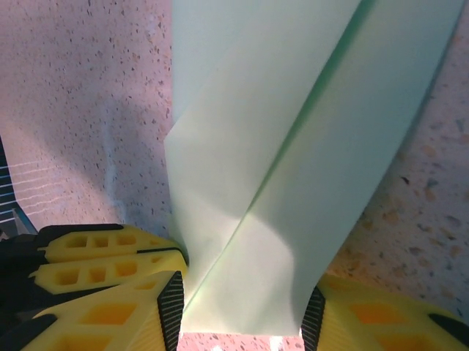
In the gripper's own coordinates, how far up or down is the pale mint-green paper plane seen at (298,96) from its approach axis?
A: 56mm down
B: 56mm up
B
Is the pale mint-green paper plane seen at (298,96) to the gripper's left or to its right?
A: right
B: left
A
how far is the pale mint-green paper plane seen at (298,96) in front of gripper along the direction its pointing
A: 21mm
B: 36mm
A
